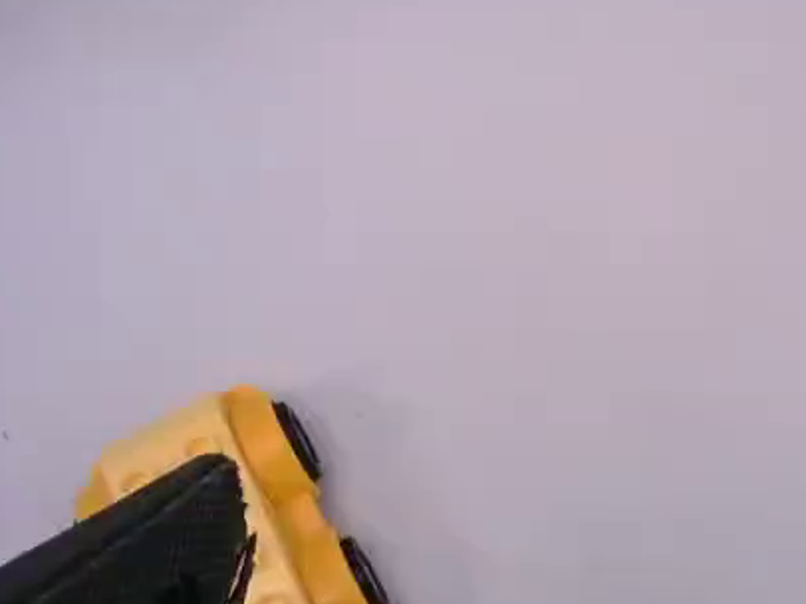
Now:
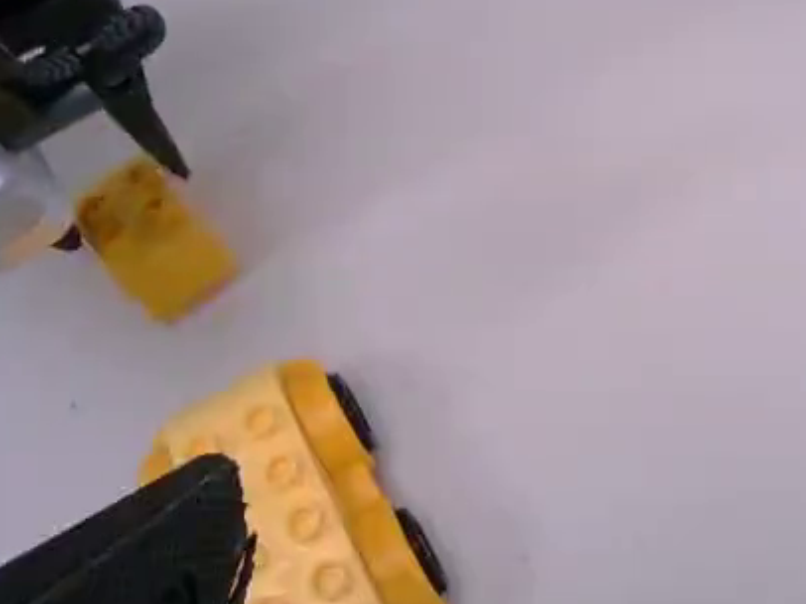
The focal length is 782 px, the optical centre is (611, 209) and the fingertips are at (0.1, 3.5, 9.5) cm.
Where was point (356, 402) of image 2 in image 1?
[302, 430]
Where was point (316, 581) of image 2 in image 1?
out of view
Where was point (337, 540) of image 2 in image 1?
[279, 571]
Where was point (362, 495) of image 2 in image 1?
[306, 525]
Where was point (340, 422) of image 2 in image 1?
[285, 451]
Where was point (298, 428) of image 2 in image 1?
[241, 458]
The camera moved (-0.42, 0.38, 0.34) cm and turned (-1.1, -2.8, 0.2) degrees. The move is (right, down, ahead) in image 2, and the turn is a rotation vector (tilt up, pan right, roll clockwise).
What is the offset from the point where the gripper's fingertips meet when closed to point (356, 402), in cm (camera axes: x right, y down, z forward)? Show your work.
In image 1: (302, 430)
Lens distortion: small
Without the rotation = (302, 430) rotated by (1.1, 2.8, -0.2) degrees = (348, 411)
Parallax in y = 411 - 402 = 9 px, too small to triangulate
Depth by eye ≈ 24.7 cm
Right of the camera = (x - centre x) · depth / focal length = (356 - 611) · 24.7 / 782 = -8.1 cm
Down from the camera = (y - centre y) · depth / focal length = (402 - 209) · 24.7 / 782 = 6.1 cm
Offset = (right, down, depth) - fingertips = (-8.1, 6.1, 24.7) - (0.1, 3.5, 9.5) = (-8.2, 2.6, 15.2) cm
Would closing now pinch that exact spot? no
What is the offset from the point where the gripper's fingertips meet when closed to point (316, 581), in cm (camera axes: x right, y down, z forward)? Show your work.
In image 1: out of view, so can't triangulate
Depth by eye ≈ 19.8 cm
Right of the camera ≈ -7.6 cm
Down from the camera ≈ 9.5 cm
Offset = (right, down, depth) - fingertips = (-7.6, 9.5, 19.8) - (0.1, 3.5, 9.5) = (-7.7, 6.0, 10.3) cm
Would closing now pinch that exact spot? no
